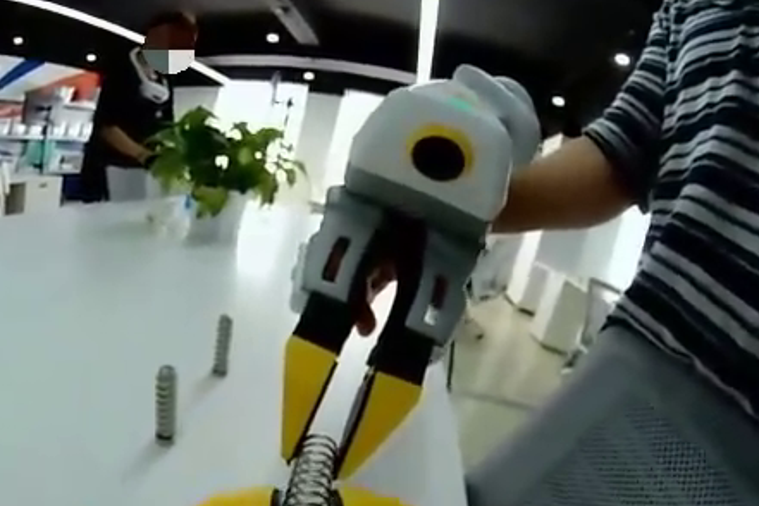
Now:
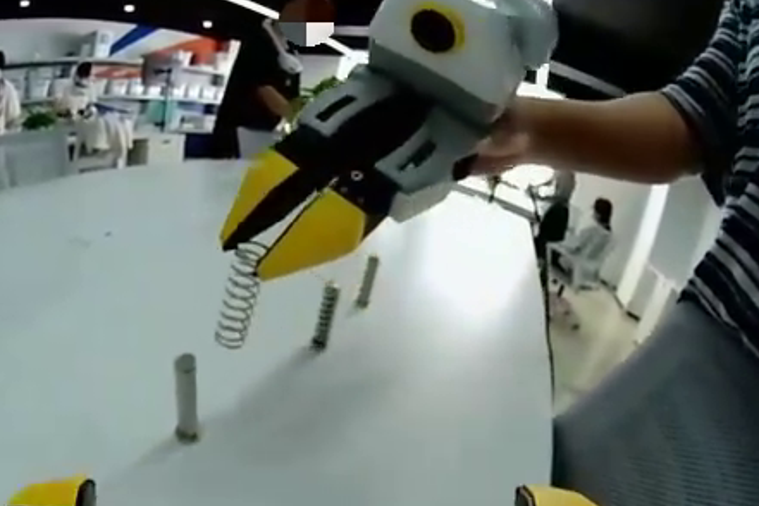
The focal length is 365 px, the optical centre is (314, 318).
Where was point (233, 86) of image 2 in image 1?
[103, 123]
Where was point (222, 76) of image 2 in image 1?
[94, 111]
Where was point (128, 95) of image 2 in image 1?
[10, 135]
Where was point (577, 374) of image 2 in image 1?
[476, 378]
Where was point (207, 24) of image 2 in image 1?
[91, 58]
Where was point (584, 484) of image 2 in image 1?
out of view
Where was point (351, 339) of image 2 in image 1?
[207, 422]
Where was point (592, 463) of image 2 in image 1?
out of view
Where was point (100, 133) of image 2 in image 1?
out of view
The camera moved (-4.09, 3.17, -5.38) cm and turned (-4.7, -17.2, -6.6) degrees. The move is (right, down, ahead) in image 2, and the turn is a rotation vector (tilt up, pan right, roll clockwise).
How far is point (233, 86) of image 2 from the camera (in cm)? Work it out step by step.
Match in image 1: (103, 123)
Lens distortion: too large to triangulate
Estimated depth ≈ 128.1 cm
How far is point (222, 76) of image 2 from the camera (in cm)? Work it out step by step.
Match in image 1: (94, 111)
Lens distortion: too large to triangulate
Estimated depth ≈ 428.5 cm
